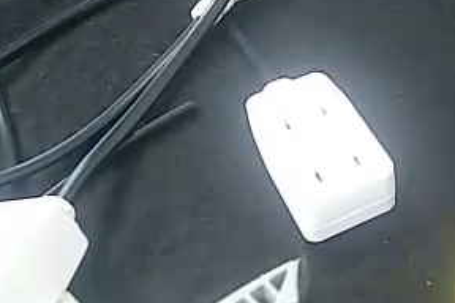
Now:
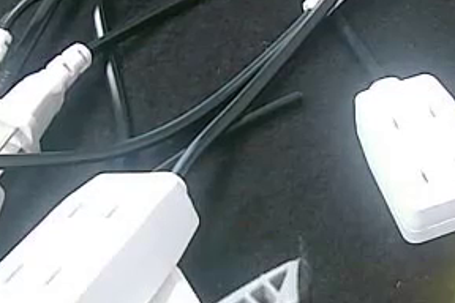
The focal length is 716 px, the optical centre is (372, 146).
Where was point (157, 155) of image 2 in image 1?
[46, 179]
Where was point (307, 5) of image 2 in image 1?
[195, 13]
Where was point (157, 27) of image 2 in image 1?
[40, 48]
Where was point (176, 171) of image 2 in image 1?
[62, 194]
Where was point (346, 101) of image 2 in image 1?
[239, 107]
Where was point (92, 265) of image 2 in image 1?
out of view
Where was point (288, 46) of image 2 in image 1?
[177, 56]
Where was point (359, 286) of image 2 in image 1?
hidden
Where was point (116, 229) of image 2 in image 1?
out of view
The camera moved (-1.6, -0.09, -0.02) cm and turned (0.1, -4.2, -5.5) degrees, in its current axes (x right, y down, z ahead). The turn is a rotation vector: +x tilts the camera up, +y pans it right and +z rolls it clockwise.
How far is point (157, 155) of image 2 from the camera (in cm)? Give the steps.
Same point in image 1: (46, 179)
Lens distortion: small
Without the rotation = (46, 179) rotated by (-0.1, 4.2, 5.5) degrees = (106, 151)
Parallax in x = 106 − 157 = -51 px
Pixels from centre = 106 − 372 = -266 px
Depth = (focal length × move right − pixels from centre × move ahead) / parallax = (716 × (-1.6) − (-266) × (-0.02)) / (-51) = (-1145.6 − 5.32) / (-51) = -1150.92 / (-51) = 22.6 cm
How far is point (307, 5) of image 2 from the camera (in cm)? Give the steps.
Same point in image 1: (195, 13)
Lens distortion: small
Without the rotation = (195, 13) rotated by (-0.1, 4.2, 5.5) degrees = (263, 3)
Parallax in x = 263 − 307 = -44 px
Pixels from centre = 263 − 372 = -109 px
Depth = (focal length × move right − pixels from centre × move ahead) / parallax = (716 × (-1.6) − (-109) × (-0.02)) / (-44) = (-1145.6 − 2.18) / (-44) = -1147.78 / (-44) = 26.1 cm
